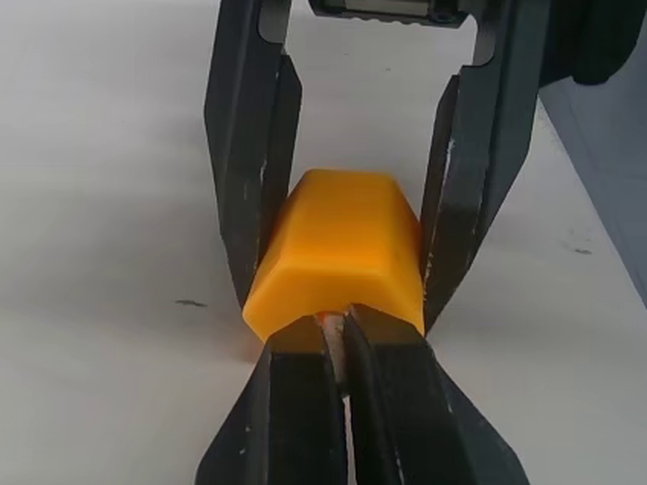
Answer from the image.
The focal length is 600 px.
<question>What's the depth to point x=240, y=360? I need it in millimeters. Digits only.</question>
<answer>116</answer>
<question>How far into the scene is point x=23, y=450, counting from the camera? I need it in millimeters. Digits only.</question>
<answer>98</answer>
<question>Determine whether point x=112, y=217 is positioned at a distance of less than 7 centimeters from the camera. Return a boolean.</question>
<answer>false</answer>
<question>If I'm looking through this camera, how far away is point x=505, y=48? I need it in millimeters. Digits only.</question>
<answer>110</answer>
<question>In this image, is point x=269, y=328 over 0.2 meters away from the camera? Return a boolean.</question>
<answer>false</answer>
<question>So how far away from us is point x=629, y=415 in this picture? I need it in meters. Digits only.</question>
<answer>0.120</answer>
